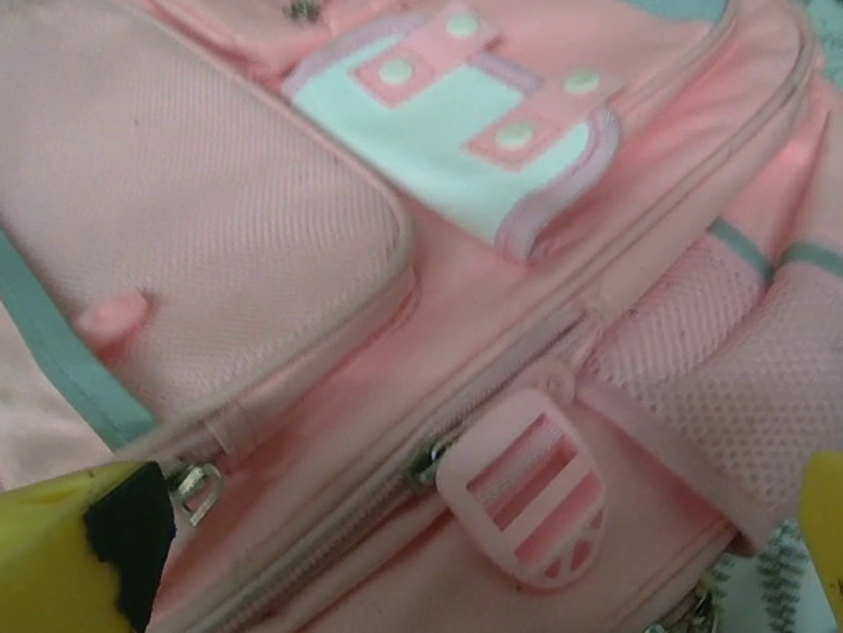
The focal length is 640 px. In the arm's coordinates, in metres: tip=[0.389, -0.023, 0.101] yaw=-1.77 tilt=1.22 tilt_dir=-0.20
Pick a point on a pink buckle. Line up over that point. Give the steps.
Pink buckle: at (525, 487)
Spot straight below the gripper: (482, 603)
Gap right in the image ≈ 0.010 m
Gap up in the image ≈ 0.021 m
Image right, in the arm's axes = (cos(yaw), sin(yaw)) = (cos(-1.77), sin(-1.77)) = (-0.198, -0.980)
Image up, in the arm's axes = (-sin(yaw), cos(yaw)) = (0.980, -0.198)
Move = gap right × image right + gap up × image up = 0.010 × (-0.198, -0.980) + 0.021 × (0.980, -0.198) = (0.019, -0.014) m
Target = tip + move = (0.389, -0.023) + (0.019, -0.014) = (0.408, -0.037) m
Length of the move = √(0.019² + (-0.014)²) = 0.024 m
Lined up before the move (within 0.02 m)? 0.024 ≥ 0.02, so no
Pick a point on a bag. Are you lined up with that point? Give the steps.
Bag: at (275, 178)
Spot straight below the gripper: (482, 603)
Gap right in the image ≈ -0.062 m
Gap up in the image ≈ 0.113 m
Image right, in the arm's axes = (cos(yaw), sin(yaw)) = (cos(-1.77), sin(-1.77)) = (-0.198, -0.980)
Image up, in the arm's axes = (-sin(yaw), cos(yaw)) = (0.980, -0.198)
Move = gap right × image right + gap up × image up = -0.062 × (-0.198, -0.980) + 0.113 × (0.980, -0.198) = (0.123, 0.038) m
Target = tip + move = (0.389, -0.023) + (0.123, 0.038) = (0.512, 0.015) m
Length of the move = √(0.123² + 0.038²) = 0.129 m
Lined up (within 0.02 m)? 0.129 ≥ 0.02, so no
